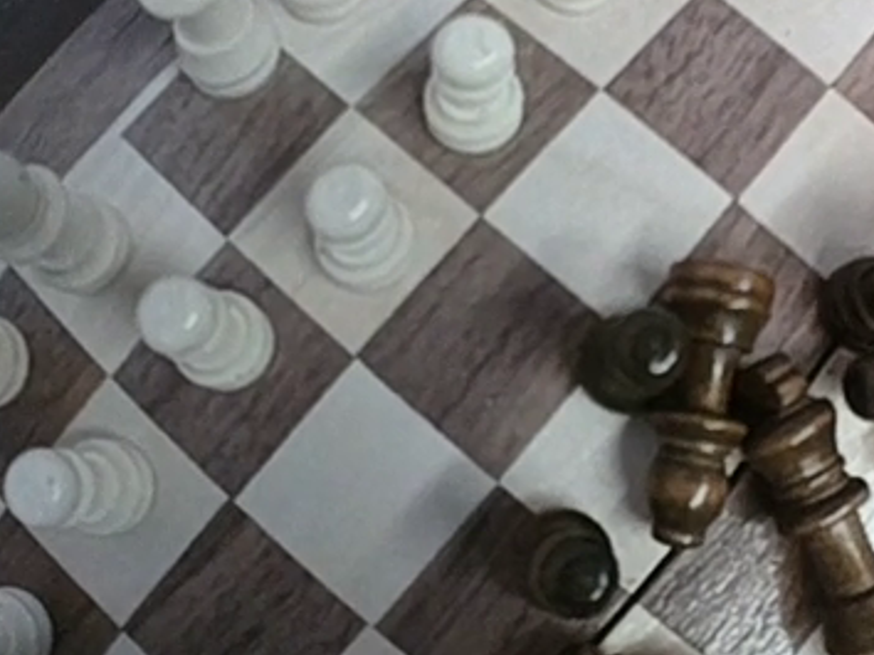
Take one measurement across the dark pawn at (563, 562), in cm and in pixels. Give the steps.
Physical size ≈ 1.2 cm
Endpoints: (531, 553), (619, 578)
Size in the image = √((619 - 531)² + (578 - 553)²) = 91 px
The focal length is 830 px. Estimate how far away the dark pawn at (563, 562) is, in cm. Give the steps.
Depth = focal length × physical size / size in the image = 830 × 1.2 / 91 = 10.9 cm
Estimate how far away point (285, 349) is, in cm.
12.9
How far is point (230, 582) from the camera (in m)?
0.123
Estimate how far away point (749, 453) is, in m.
0.121
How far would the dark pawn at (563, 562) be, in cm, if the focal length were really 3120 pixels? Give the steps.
Depth = focal length × physical size / size in the image = 3120 × 1.2 / 91 = 41.1 cm
